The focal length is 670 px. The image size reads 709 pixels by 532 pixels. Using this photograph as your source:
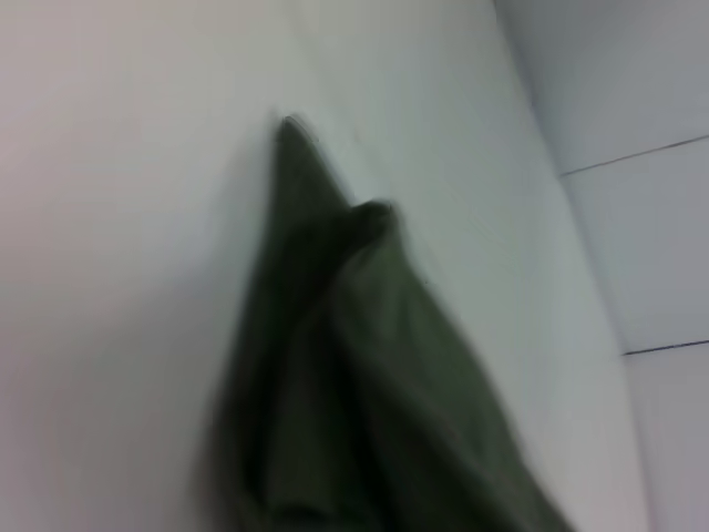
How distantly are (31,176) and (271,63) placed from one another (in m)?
0.140

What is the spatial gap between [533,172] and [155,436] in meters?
0.684

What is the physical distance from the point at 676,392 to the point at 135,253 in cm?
108.7

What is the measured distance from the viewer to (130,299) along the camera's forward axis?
0.171m

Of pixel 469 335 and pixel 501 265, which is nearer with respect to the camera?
pixel 469 335

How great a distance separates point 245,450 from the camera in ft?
0.635

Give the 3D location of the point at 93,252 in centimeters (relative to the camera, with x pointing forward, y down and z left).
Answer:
(16.4, -0.4, 6.1)

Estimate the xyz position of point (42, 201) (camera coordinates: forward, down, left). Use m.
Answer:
(0.155, -0.016, 0.069)

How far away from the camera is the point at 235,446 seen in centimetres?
19.2

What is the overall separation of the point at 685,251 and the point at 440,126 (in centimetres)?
68.7

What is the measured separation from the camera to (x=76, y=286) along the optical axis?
0.157m

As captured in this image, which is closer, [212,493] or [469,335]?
[212,493]

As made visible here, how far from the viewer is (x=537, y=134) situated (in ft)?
2.887

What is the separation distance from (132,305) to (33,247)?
0.029m

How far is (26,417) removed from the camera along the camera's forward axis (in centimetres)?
13.8

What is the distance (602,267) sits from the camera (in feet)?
3.470

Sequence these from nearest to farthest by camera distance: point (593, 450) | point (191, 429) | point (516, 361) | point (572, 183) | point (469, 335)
point (191, 429) < point (469, 335) < point (516, 361) < point (593, 450) < point (572, 183)

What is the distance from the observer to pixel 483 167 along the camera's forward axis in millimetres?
562

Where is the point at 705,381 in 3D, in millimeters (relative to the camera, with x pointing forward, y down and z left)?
(1067, 175, -560)

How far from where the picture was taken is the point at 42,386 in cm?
14.3

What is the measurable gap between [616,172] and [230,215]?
2.767 ft

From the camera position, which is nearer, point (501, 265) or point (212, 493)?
point (212, 493)

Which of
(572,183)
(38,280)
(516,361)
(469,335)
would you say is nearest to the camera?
(38,280)
